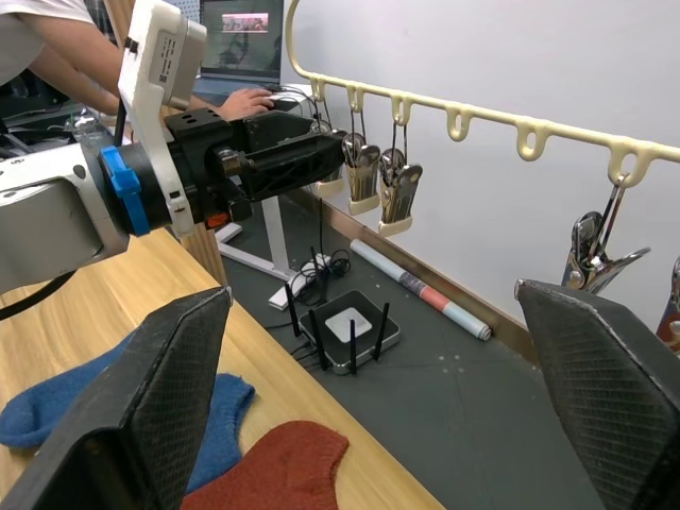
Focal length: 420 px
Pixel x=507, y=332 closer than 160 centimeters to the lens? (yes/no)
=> Yes.
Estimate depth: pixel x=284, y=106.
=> Around 109.9 centimeters.
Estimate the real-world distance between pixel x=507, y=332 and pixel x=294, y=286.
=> Around 64.7 centimeters.
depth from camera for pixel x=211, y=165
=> Around 22.6 centimeters.
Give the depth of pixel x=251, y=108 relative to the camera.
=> Around 103.9 centimeters.
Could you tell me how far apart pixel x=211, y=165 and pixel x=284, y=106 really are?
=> Around 94.0 centimeters.
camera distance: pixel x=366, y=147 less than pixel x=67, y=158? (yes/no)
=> No.
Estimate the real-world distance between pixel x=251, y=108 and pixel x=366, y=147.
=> Around 88.2 centimeters.
